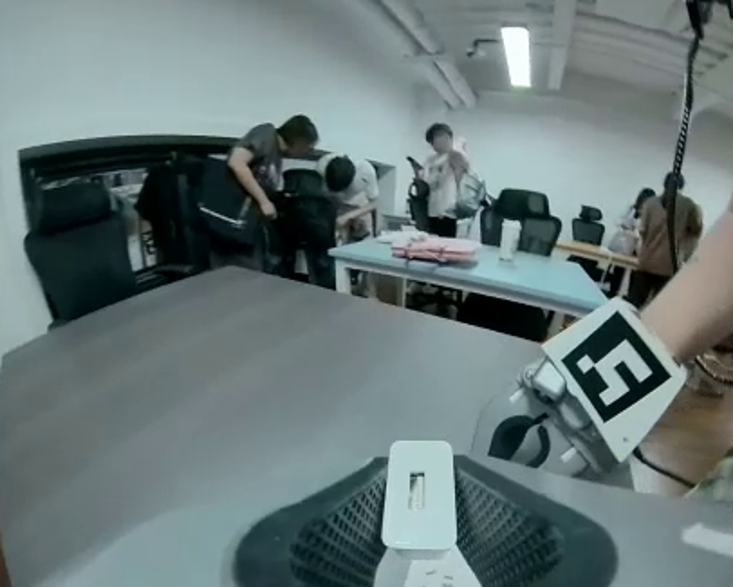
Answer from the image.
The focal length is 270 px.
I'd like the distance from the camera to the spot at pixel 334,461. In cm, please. 26.0 cm
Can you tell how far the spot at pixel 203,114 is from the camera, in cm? 130.8 cm
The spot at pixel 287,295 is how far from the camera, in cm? 71.7 cm
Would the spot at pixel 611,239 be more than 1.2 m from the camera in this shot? Yes
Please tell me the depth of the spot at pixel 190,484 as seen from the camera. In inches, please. 8.7 in
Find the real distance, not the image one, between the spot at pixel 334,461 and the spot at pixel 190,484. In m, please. 0.157 m
